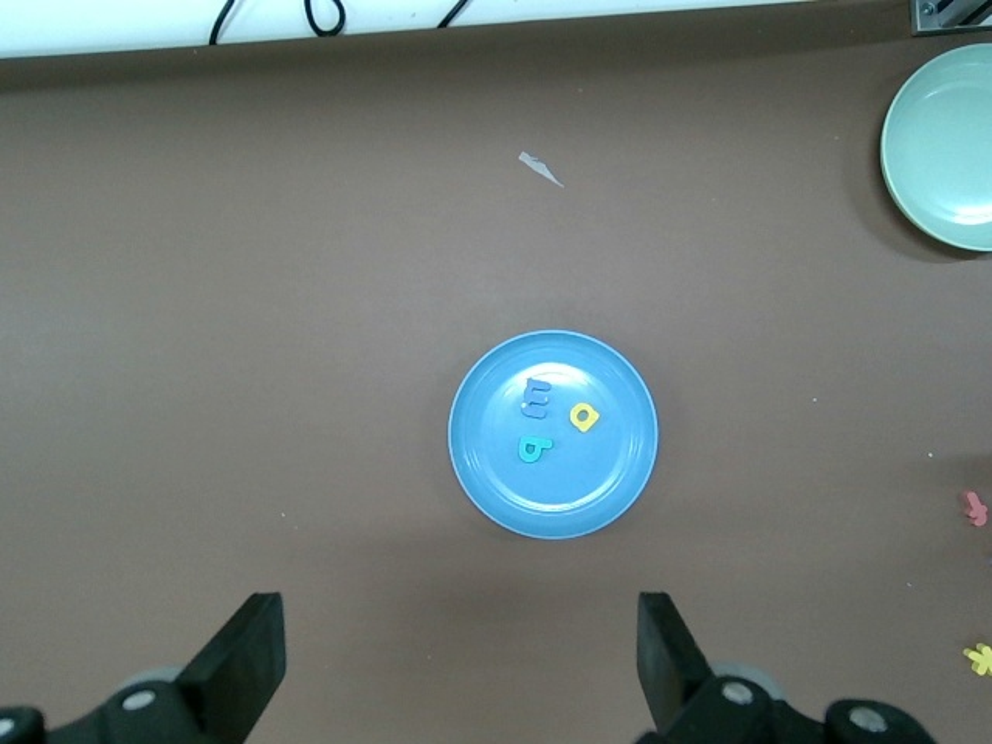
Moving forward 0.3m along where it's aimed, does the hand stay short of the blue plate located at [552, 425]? Yes
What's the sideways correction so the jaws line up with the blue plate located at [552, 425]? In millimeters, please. right 60
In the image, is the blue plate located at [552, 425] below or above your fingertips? Above
